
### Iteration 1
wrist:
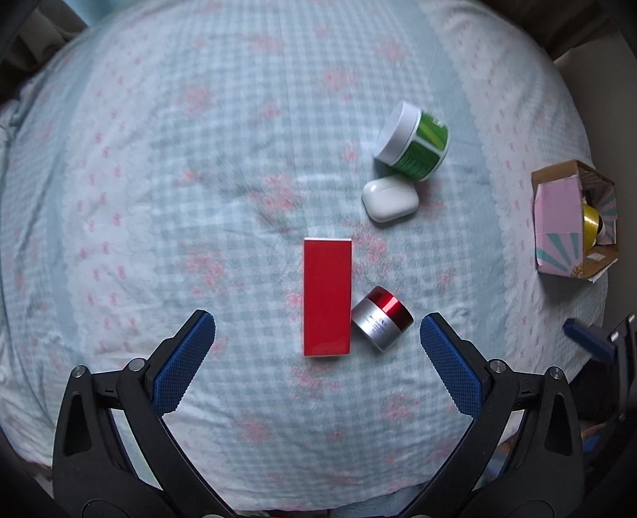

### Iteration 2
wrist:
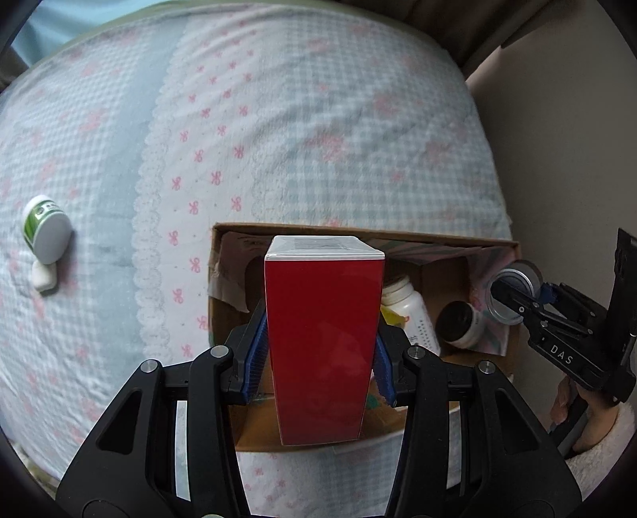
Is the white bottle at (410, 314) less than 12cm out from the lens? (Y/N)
N

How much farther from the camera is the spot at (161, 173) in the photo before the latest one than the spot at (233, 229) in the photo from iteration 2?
6.8cm

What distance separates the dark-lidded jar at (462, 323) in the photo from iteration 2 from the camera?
approximately 24.1cm

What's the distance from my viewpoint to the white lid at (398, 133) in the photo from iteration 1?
approximately 19.4cm

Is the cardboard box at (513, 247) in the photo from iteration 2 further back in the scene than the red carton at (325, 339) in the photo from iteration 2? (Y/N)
Y

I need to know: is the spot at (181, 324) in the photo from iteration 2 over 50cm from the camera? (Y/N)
N

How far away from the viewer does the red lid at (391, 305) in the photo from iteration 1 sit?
approximately 20.7cm

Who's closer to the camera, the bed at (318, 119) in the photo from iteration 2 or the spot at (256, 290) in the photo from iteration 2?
the spot at (256, 290) in the photo from iteration 2

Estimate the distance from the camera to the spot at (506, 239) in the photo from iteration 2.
approximately 33.4cm

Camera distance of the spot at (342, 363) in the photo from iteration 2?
approximately 8.9cm

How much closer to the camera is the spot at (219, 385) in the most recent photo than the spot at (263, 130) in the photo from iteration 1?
17.1cm

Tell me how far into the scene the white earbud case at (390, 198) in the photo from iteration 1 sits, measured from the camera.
approximately 23.3cm

